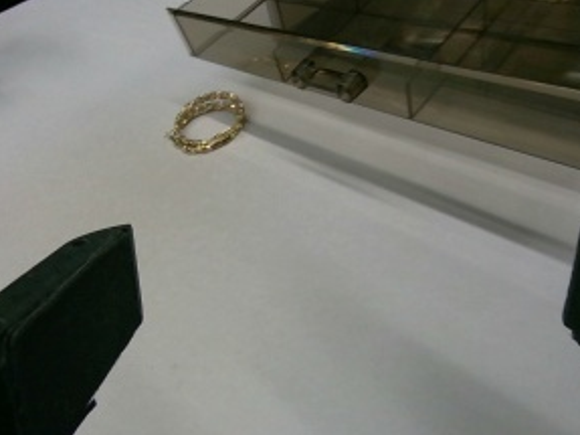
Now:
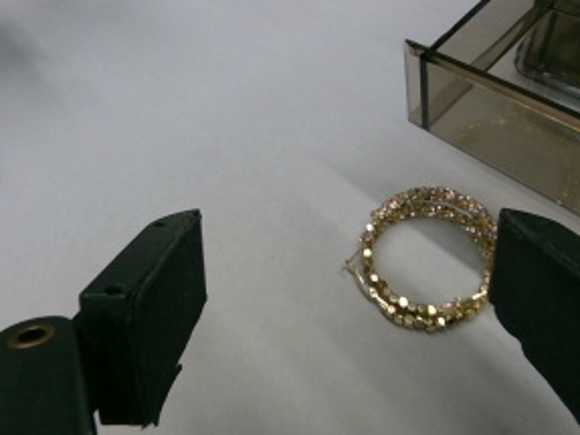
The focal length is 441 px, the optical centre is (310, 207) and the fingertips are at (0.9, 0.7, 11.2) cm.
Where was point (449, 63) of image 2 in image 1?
[191, 15]
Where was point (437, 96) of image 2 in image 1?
[193, 35]
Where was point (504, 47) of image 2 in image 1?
[245, 13]
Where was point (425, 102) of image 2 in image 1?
[187, 40]
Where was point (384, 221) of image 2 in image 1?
[189, 114]
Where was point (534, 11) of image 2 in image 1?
out of view
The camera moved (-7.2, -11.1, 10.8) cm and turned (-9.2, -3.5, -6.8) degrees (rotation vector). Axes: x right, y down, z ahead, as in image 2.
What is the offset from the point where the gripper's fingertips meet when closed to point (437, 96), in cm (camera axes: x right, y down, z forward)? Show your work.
Same point in image 1: (193, 35)
Lens distortion: small
Without the rotation = (193, 35) rotated by (9.2, 3.5, 6.8) degrees = (240, -62)
Shift in x = 240 - 437 = -197 px
Pixels from centre = 240 - 310 = -70 px
Depth = (focal length * move right - pixels from centre * move ahead) / shift = (441 * (-7.2) - (-70) * 10.8) / (-197) = (-3175.2 - (-756)) / (-197) = -2419.2 / (-197) = 12.3 cm
Right of the camera = (x - centre x) * depth / focal length = (437 - 310) * 12.3 / 441 = 3.5 cm
Down from the camera = (y - centre y) * depth / focal length = (96 - 207) * 12.3 / 441 = -3.1 cm
Offset = (right, down, depth) - fingertips = (3.5, -3.1, 12.3) - (0.9, 0.7, 11.2) = (2.6, -3.8, 1.1) cm
Between the fingers? no
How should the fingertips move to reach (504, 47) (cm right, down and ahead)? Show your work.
Same point in image 1: (245, 13)
Lens distortion: small
Without the rotation = (245, 13) rotated by (9.2, 3.5, 6.8) degrees = (297, -83)
Shift in x = 297 - 504 = -207 px
Pixels from centre = 297 - 310 = -13 px
Depth = (focal length * move right - pixels from centre * move ahead) / shift = (441 * (-7.2) - (-13) * 10.8) / (-207) = (-3175.2 - (-140.4)) / (-207) = -3034.8 / (-207) = 14.7 cm
Right of the camera = (x - centre x) * depth / focal length = (504 - 310) * 14.7 / 441 = 6.5 cm
Down from the camera = (y - centre y) * depth / focal length = (47 - 207) * 14.7 / 441 = -5.3 cm
Offset = (right, down, depth) - fingertips = (6.5, -5.3, 14.7) - (0.9, 0.7, 11.2) = (5.6, -6.0, 3.5) cm
Between the fingers? no
